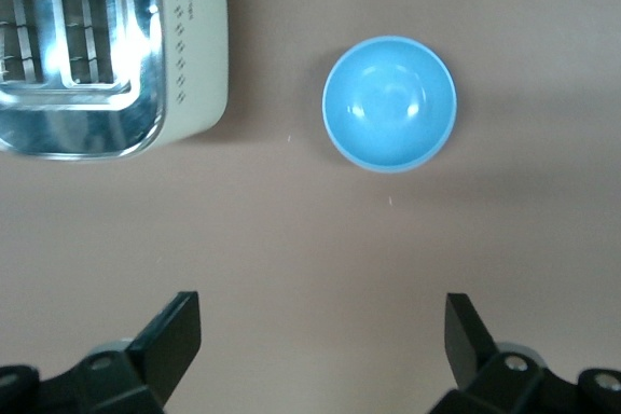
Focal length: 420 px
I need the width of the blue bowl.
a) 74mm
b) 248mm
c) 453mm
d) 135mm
d) 135mm
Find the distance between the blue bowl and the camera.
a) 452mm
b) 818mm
a) 452mm
